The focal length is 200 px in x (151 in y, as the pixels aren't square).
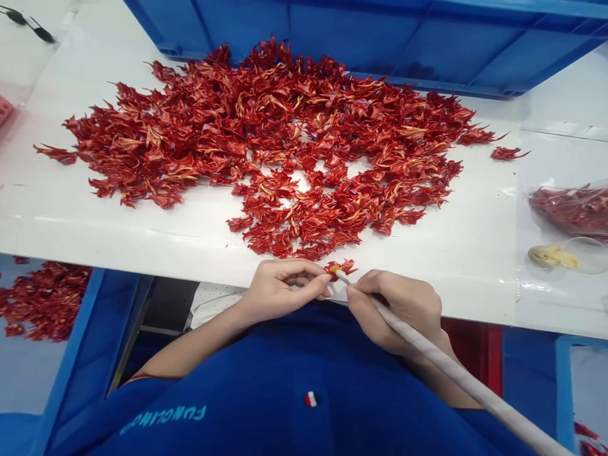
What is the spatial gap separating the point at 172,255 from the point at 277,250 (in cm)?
14.4

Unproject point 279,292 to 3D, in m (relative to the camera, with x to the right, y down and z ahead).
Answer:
(-0.025, 0.088, 0.202)

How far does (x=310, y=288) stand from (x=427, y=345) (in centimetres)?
10.3

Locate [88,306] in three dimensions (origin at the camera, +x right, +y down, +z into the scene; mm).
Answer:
(-393, 190, 339)

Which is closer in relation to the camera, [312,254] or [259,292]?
[259,292]

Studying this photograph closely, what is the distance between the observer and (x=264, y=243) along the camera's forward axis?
0.830 feet

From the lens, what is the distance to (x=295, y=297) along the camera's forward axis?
0.195 meters

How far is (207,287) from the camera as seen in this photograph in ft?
1.143

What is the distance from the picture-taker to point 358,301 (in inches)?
6.45

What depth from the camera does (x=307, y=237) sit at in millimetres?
251

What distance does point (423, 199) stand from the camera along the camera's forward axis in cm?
29.0

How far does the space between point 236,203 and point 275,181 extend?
0.069 meters

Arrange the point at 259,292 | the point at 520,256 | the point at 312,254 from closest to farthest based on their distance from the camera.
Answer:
the point at 259,292 < the point at 312,254 < the point at 520,256

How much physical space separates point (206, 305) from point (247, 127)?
39.0cm

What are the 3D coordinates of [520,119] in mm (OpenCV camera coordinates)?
(342, -227, 333)

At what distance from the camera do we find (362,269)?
0.269 meters

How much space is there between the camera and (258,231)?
0.253 m

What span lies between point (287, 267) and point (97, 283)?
399 mm

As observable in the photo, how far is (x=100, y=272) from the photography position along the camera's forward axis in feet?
1.135

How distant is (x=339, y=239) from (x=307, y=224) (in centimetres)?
4.7

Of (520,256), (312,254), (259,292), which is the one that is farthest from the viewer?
(520,256)

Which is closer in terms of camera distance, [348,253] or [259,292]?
[259,292]
